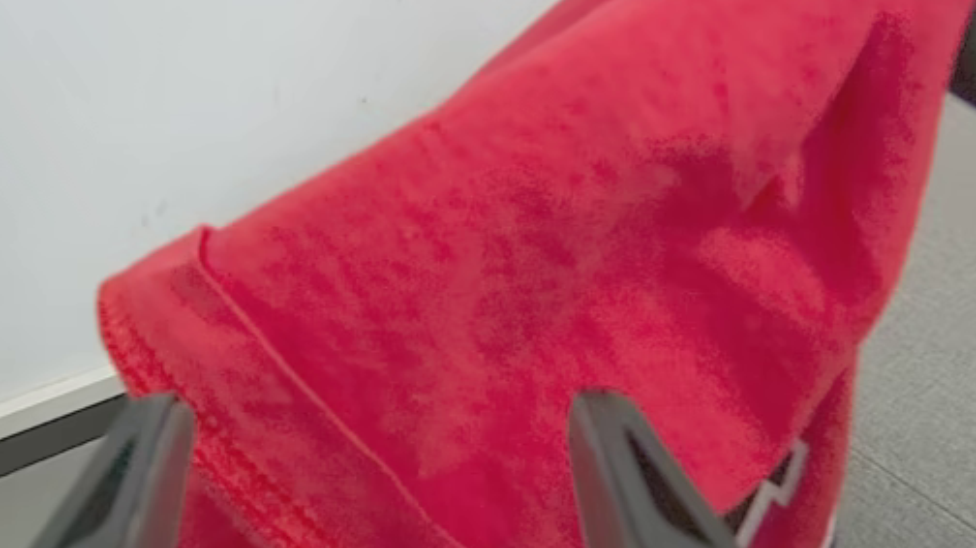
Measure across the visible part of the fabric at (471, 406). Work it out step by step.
True size ≈ 11.3 cm
Edges: (100, 311), (836, 500)
Apparent size = √((836 - 100)² + (500 - 311)²) = 760 px
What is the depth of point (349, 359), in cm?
12.6
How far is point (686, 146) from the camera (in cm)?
12.0
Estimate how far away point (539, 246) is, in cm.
12.5
